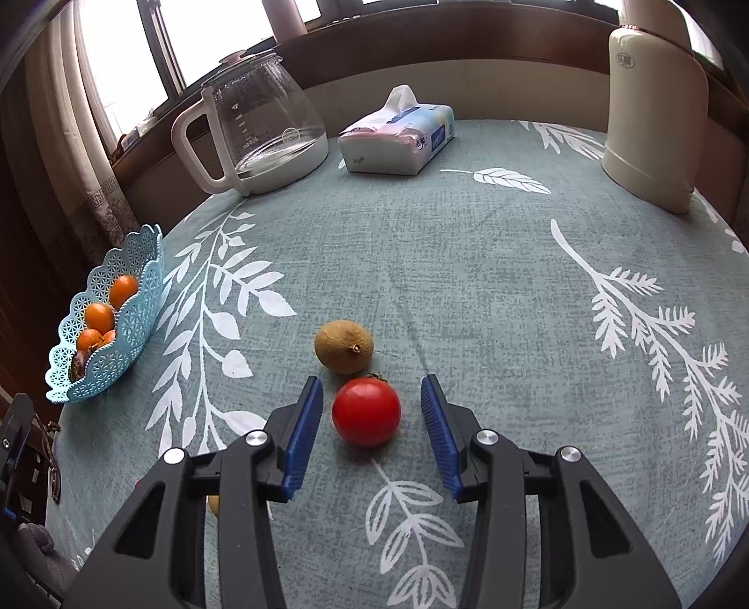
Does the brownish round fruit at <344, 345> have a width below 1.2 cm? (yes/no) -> No.
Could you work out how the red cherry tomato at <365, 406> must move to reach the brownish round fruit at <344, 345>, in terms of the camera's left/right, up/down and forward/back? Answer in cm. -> 1.0 cm left, 2.1 cm up, 2.4 cm forward.
